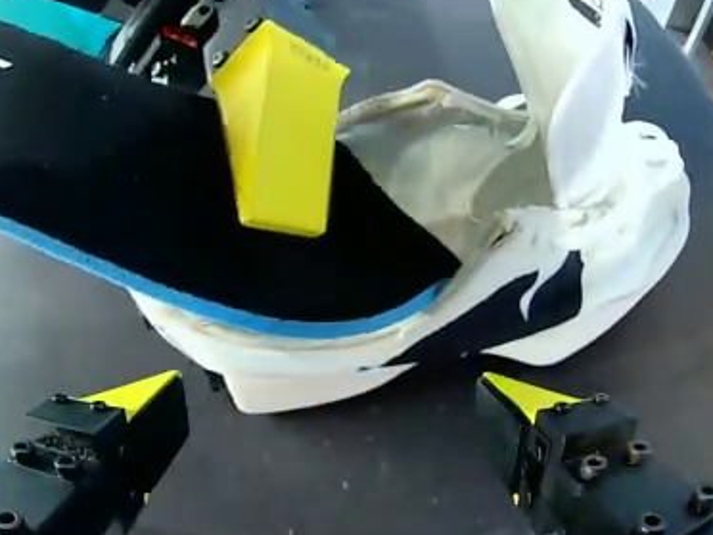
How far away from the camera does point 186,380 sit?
207 mm

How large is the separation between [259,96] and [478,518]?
204 mm

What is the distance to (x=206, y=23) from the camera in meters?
0.104

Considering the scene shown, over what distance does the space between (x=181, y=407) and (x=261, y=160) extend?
0.248ft

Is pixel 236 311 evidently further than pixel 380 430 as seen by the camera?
No

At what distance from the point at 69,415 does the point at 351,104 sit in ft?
0.864

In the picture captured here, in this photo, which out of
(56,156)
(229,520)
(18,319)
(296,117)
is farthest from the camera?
(18,319)

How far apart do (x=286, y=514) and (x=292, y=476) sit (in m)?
0.022

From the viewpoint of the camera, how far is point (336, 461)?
187mm

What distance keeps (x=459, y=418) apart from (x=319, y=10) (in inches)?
14.16

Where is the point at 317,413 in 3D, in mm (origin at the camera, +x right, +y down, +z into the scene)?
(-19, 75, 198)

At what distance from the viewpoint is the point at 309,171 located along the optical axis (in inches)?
3.07

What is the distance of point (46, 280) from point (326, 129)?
277mm

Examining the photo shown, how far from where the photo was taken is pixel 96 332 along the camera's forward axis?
0.723 ft

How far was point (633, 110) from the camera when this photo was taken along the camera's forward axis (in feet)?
0.846

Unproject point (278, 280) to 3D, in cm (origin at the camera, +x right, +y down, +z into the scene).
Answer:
(-1.6, 0.3, 8.4)

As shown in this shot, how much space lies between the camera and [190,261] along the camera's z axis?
70 millimetres

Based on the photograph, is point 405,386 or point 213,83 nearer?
point 213,83

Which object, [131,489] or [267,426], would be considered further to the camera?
[267,426]

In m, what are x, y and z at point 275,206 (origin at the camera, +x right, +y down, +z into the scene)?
(-0.015, -0.011, 0.075)

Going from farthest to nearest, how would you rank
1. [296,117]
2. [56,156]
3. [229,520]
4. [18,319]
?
[18,319], [229,520], [296,117], [56,156]

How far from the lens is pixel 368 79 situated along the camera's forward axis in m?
0.284

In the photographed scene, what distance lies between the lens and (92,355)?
0.214 m
